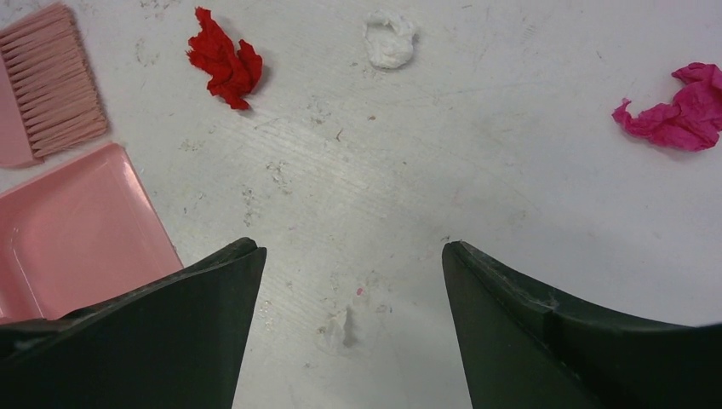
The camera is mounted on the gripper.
How much distance separates the camera from the point at column 449, row 103?

28.2 centimeters

How far off is the point at column 215, row 302 from whoever took this picture?

10.5 centimeters

Give me the range from the camera to the point at column 673, row 141.

25.6 centimeters

Give me the depth of the point at column 669, row 225.

26.3 centimeters

distance from camera to the point at column 434, row 274?

27.2 centimeters

What depth does the camera see the point at column 675, row 165 at?

26.7 centimeters

Estimate the camera's range to the point at column 62, row 186.

29.6 centimeters

